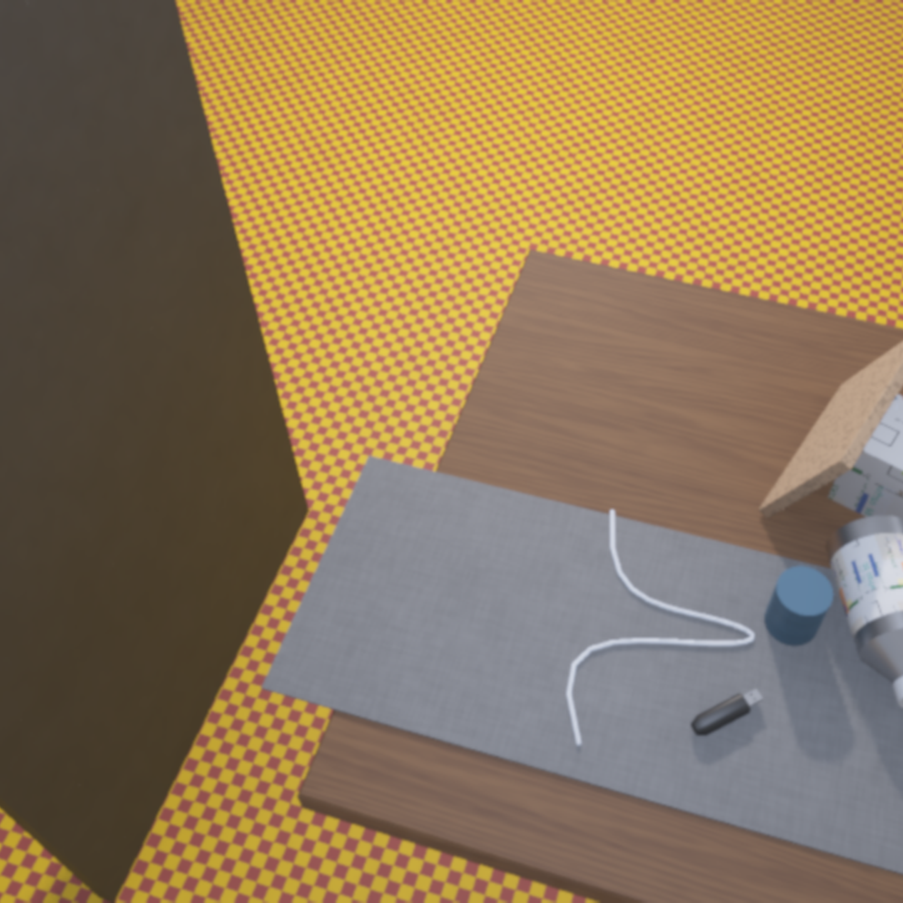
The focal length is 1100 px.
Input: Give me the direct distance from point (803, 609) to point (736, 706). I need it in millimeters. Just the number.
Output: 81
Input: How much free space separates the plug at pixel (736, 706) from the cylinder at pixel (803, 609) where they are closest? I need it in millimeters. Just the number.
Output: 47
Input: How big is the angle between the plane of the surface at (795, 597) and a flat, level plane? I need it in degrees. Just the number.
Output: 0
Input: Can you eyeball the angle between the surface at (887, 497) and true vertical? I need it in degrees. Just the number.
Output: 0
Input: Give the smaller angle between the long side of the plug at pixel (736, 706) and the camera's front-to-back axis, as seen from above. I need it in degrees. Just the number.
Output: 67
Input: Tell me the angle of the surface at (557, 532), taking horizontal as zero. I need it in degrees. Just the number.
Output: 0
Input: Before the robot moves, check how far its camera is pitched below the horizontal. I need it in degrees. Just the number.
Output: 53
